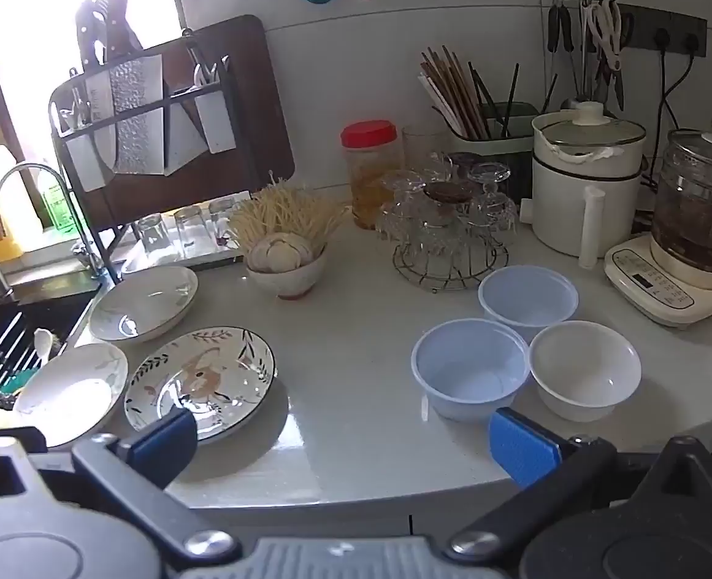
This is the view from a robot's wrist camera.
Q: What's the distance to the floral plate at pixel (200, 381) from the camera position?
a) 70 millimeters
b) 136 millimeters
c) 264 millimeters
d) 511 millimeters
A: d) 511 millimeters
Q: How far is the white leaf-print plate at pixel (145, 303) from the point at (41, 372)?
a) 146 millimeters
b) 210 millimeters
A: b) 210 millimeters
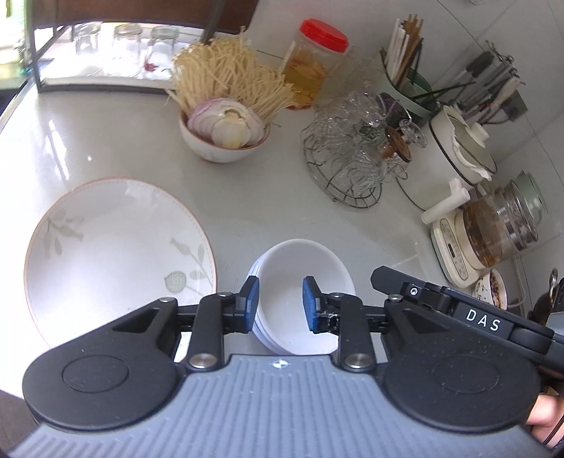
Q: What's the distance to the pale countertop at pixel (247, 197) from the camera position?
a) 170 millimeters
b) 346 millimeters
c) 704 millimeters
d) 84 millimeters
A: b) 346 millimeters
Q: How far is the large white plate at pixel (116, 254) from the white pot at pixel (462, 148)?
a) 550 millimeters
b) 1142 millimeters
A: a) 550 millimeters
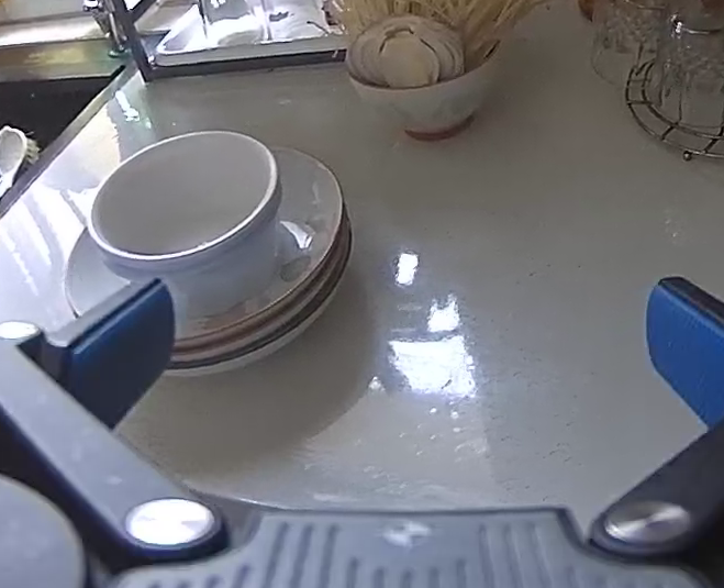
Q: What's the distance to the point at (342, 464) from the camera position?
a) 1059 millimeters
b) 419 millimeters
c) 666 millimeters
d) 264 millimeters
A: b) 419 millimeters
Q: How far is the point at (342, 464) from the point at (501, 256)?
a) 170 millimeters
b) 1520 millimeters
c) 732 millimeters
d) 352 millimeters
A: a) 170 millimeters
